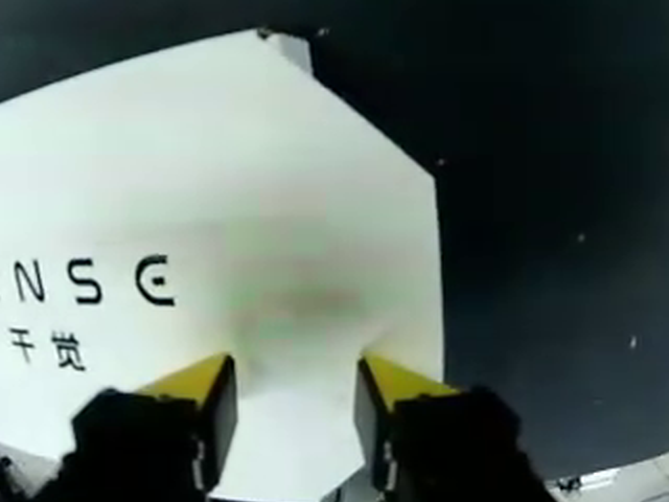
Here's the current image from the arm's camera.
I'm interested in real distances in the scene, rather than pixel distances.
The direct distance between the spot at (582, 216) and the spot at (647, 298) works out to 6 centimeters.
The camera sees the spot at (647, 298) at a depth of 15 centimeters.
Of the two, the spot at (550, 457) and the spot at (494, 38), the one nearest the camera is the spot at (494, 38).
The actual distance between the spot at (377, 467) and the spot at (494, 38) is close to 12 centimeters.
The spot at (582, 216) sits 14 centimeters from the camera.
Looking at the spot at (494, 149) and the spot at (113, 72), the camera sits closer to the spot at (113, 72).
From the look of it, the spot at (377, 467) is 9 centimeters from the camera.
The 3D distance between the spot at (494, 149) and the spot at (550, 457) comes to 17 centimeters.
